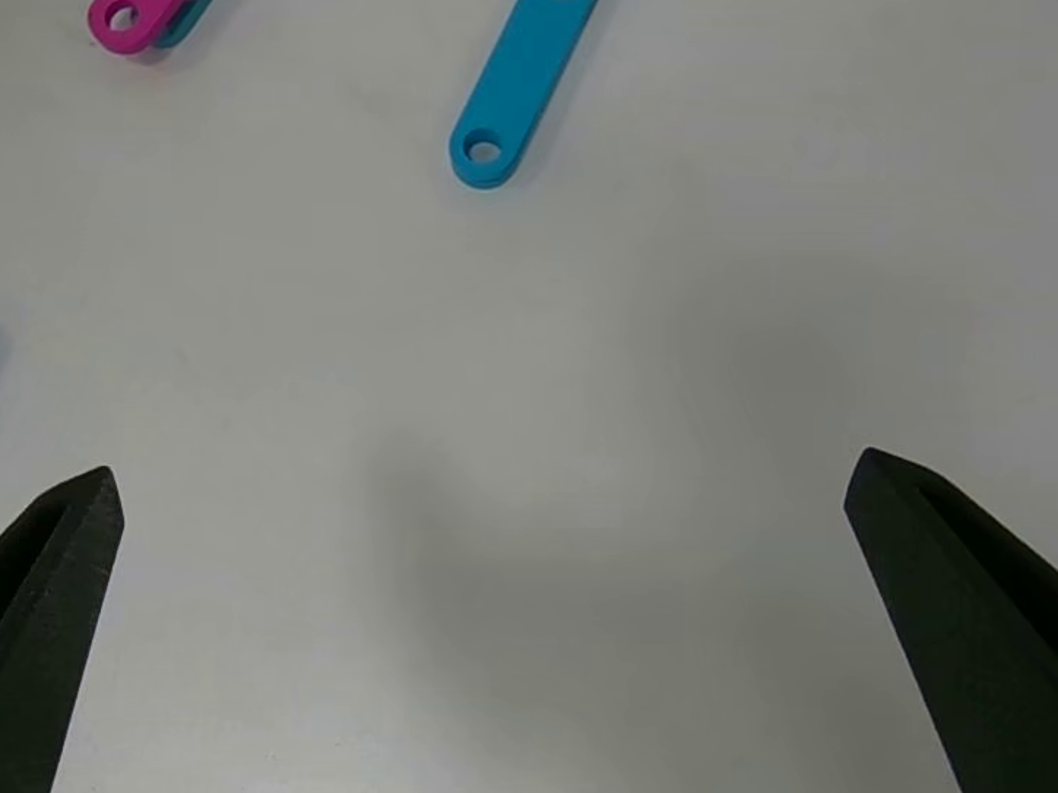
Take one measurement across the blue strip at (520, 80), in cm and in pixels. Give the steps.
Physical span ≈ 1.9 cm
Endpoints: (486, 64), (551, 95)
Apparent span = √((551 − 486)² + (95 − 64)²) = 72 px
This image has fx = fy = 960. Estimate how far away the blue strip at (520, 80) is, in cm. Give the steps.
Distance = focal length × physical span ÷ apparent span = 960 × 1.9 ÷ 72 = 25.3 cm
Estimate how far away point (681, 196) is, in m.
0.241
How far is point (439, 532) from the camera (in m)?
0.235
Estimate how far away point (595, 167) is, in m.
0.245
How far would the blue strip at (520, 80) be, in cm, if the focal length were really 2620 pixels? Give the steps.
Distance = focal length × physical span ÷ apparent span = 2620 × 1.9 ÷ 72 = 69.1 cm
